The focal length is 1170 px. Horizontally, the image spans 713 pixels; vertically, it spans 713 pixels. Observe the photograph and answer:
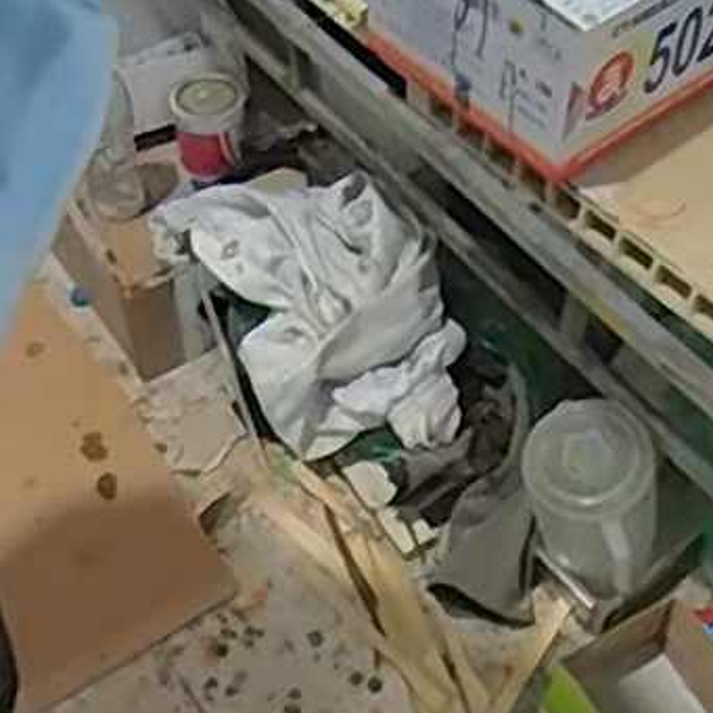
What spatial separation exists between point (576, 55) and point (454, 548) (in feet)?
2.009

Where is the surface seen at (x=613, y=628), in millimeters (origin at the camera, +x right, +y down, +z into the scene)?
(258, 272, 1179)

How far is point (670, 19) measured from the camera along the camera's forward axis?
846 mm

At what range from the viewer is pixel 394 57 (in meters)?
0.973

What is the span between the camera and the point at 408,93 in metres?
1.021

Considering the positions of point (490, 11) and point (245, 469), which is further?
point (245, 469)

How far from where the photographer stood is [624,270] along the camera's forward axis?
0.895m

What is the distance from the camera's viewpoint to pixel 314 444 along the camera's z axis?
1295 mm

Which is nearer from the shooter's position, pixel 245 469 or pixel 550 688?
pixel 550 688

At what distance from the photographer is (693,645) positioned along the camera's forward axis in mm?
1107

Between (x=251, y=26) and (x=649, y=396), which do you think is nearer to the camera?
(x=649, y=396)

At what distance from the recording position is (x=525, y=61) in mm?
838

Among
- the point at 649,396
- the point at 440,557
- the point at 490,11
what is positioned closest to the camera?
the point at 490,11

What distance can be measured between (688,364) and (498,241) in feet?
1.485

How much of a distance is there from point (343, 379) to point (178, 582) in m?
0.272

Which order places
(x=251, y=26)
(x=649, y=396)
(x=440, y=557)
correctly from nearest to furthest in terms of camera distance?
(x=649, y=396) < (x=440, y=557) < (x=251, y=26)

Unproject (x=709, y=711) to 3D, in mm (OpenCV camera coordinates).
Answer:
(331, 333, 1101)

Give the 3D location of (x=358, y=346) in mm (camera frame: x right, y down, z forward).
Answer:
(2, -11, 1238)

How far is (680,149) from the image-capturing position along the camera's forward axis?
36.53 inches

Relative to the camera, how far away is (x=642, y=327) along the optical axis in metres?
0.861

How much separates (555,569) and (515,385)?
206 mm

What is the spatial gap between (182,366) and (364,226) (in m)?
0.279

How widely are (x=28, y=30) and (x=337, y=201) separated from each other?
96.4 cm
